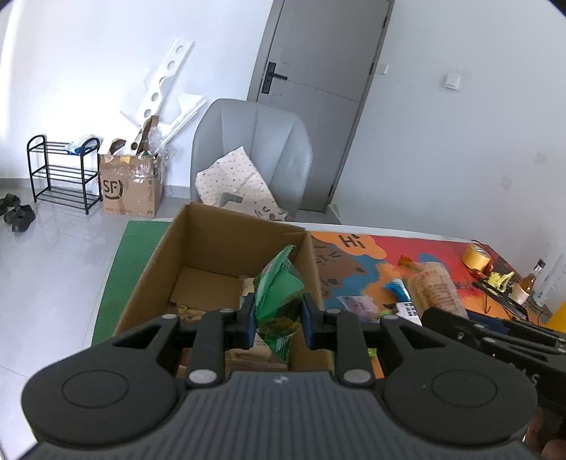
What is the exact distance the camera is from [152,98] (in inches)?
55.42

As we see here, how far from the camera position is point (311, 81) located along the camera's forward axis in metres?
1.66

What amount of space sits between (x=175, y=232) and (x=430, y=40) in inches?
70.75

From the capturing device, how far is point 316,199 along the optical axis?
7.449ft

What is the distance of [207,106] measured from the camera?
159.7 cm

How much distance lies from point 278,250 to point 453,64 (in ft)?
4.88

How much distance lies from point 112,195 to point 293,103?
142.3 centimetres

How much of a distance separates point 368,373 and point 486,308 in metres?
0.60

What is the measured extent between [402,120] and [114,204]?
1.97 meters

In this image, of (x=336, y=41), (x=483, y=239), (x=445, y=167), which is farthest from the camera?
(x=336, y=41)

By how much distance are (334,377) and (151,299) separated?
8.07 inches

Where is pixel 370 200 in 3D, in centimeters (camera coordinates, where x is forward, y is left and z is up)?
(174.2, -62.7, 25.5)

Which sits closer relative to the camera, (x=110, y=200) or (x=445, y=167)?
(x=445, y=167)

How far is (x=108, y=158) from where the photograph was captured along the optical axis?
52.66 inches

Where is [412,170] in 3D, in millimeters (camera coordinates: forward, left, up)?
(1354, -768, 387)

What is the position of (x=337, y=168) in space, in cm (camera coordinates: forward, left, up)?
(213.6, -48.5, 57.5)

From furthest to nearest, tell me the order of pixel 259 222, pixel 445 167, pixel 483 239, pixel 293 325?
pixel 445 167 → pixel 483 239 → pixel 259 222 → pixel 293 325

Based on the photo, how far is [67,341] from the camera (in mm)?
801

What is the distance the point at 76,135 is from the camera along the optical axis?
1.41m

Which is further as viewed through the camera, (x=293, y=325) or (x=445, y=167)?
(x=445, y=167)

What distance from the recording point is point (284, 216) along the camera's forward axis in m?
1.02

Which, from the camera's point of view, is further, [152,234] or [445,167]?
[445,167]

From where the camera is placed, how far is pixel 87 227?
4.570ft
